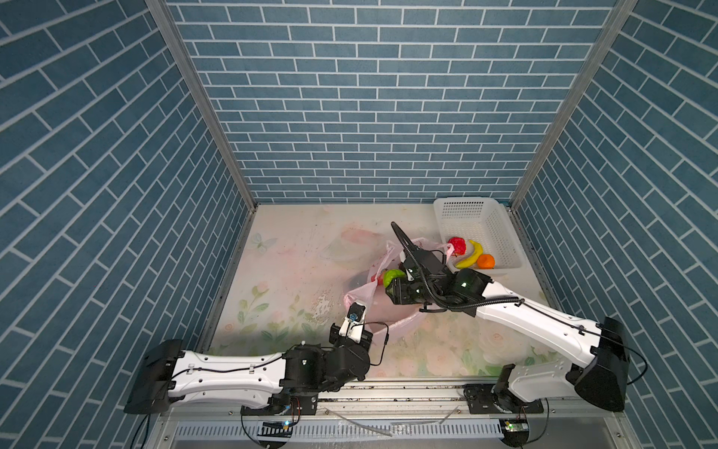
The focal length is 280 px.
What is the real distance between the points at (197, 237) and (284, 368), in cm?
60.1
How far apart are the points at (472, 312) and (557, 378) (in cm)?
19.2
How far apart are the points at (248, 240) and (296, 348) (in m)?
0.678
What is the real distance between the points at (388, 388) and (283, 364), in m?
0.391
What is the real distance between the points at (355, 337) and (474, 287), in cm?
29.4
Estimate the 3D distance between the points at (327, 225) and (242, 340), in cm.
52.5
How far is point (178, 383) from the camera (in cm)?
44.3
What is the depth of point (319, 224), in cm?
117.1
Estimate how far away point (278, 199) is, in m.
1.269
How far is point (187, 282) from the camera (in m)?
0.843
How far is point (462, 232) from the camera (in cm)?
115.1
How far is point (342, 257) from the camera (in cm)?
105.9
